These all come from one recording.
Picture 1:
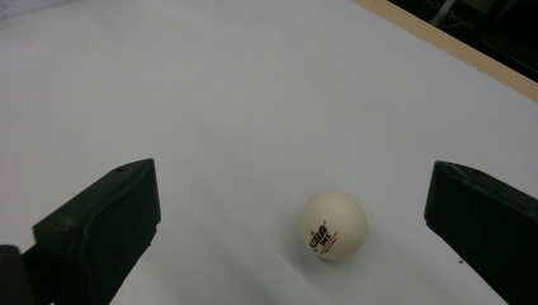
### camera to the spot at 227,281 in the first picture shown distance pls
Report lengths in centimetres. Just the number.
15.6

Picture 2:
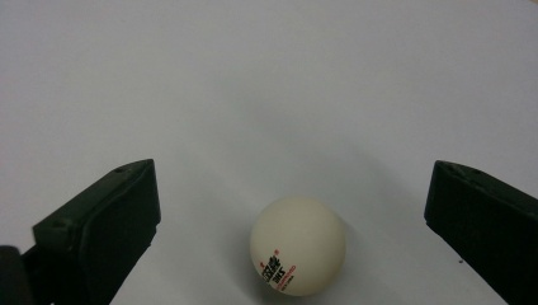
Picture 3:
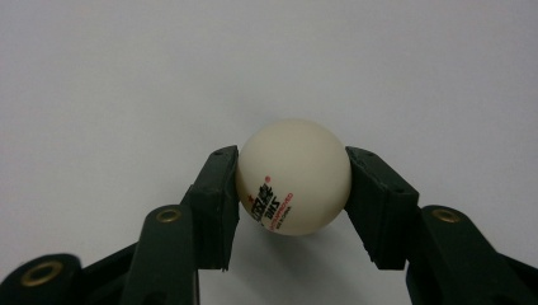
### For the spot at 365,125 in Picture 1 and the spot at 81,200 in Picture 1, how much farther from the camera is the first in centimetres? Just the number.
17.3

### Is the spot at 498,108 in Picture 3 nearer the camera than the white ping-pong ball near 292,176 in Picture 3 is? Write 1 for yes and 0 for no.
0

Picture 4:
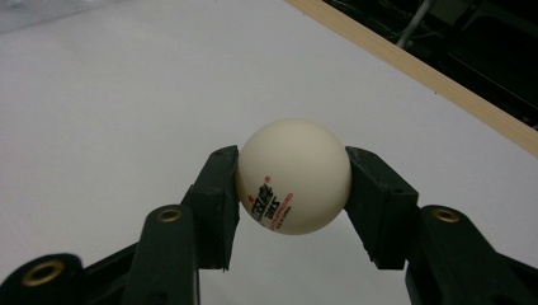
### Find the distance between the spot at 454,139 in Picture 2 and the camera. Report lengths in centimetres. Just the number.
16.3

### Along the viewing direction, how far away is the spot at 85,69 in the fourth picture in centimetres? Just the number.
25.3

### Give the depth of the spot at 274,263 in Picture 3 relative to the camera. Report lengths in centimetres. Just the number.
11.8

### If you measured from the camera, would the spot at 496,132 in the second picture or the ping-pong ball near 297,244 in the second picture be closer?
ping-pong ball near 297,244 in the second picture

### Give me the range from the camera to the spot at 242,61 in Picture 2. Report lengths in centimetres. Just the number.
18.2

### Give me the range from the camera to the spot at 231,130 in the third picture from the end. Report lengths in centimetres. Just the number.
15.9

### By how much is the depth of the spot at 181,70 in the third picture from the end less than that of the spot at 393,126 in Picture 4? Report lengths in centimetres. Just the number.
10.4

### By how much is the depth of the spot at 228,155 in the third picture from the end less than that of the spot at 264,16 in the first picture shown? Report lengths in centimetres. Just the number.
15.7

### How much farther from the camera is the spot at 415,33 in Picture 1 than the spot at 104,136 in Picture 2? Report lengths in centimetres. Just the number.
21.4

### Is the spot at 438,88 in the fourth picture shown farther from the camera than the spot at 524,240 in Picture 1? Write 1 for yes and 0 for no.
1

